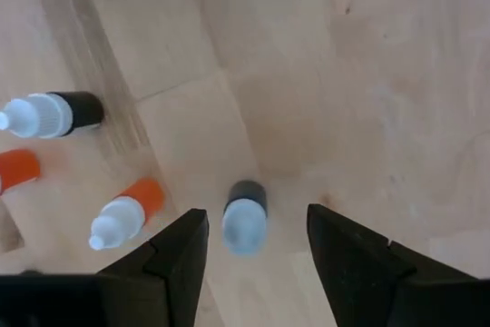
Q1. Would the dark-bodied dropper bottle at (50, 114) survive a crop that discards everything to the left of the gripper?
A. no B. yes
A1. A.

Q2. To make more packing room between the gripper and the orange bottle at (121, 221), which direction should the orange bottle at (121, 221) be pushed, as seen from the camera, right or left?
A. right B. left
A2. B.

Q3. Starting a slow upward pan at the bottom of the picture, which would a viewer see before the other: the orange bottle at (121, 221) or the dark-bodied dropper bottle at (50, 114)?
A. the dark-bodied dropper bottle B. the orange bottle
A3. B.

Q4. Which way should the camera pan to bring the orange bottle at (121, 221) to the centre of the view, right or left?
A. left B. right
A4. A.

